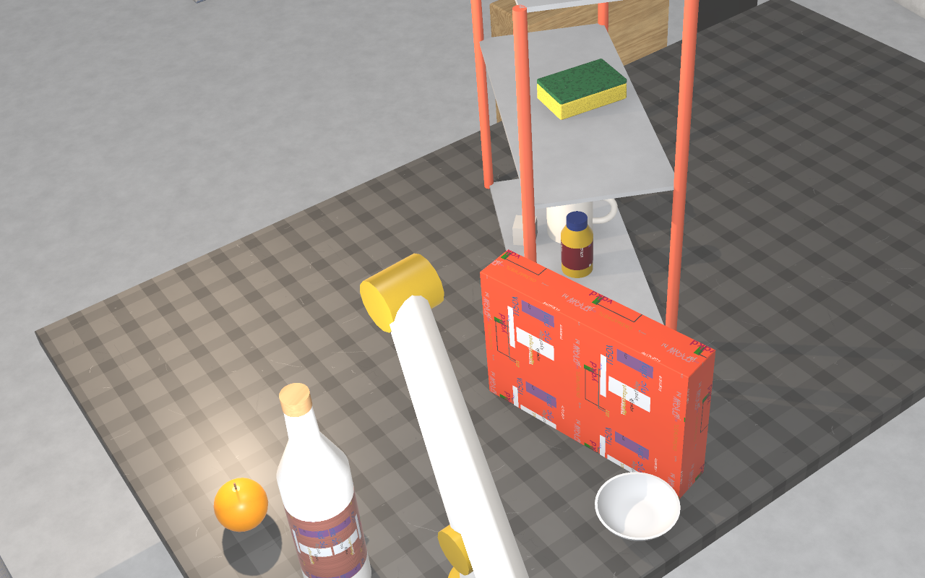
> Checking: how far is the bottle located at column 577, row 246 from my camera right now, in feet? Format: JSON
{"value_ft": 5.4}
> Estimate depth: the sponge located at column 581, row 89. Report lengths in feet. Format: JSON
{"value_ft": 5.0}
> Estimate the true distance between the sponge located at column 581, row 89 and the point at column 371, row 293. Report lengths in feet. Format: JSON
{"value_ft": 1.9}
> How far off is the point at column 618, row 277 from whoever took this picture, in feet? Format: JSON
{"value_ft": 5.5}
